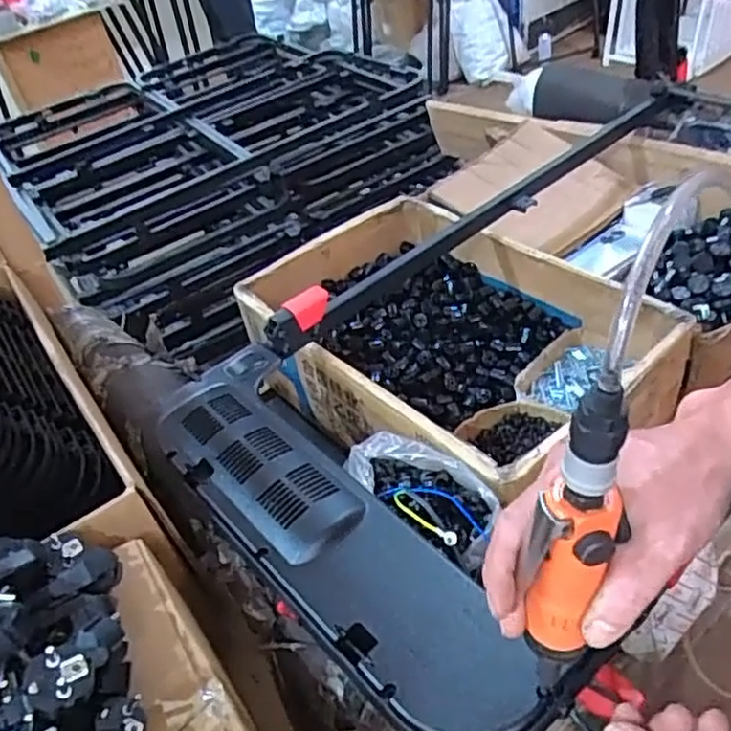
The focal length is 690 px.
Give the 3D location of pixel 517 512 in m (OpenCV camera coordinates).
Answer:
(0.082, 0.080, 0.371)

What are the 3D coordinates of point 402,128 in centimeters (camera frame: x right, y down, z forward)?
(9.8, -63.1, 182.6)

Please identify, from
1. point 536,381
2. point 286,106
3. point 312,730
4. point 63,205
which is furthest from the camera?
point 286,106

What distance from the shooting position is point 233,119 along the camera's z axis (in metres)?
2.233

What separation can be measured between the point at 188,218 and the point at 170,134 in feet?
1.850

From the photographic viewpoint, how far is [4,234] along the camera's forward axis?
965 mm

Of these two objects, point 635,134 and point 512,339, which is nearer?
point 512,339

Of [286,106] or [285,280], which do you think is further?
[286,106]

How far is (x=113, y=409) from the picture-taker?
2.799 feet

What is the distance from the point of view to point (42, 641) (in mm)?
493

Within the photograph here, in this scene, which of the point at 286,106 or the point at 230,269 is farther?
the point at 286,106

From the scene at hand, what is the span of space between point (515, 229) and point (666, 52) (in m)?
0.562

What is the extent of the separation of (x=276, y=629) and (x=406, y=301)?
57.9 centimetres

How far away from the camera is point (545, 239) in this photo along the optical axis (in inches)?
41.80

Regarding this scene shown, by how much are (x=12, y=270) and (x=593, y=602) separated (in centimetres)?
93.2

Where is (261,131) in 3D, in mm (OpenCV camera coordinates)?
(-351, -791, 2316)

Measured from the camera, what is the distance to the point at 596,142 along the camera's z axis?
1.065 m

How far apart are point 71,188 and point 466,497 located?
1.757 metres

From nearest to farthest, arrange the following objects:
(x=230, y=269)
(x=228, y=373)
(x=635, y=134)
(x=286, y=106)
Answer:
(x=228, y=373) → (x=635, y=134) → (x=230, y=269) → (x=286, y=106)

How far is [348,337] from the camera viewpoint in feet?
3.308

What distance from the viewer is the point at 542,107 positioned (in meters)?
1.279

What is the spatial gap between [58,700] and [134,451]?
0.436 meters

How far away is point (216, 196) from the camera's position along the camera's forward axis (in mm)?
1646
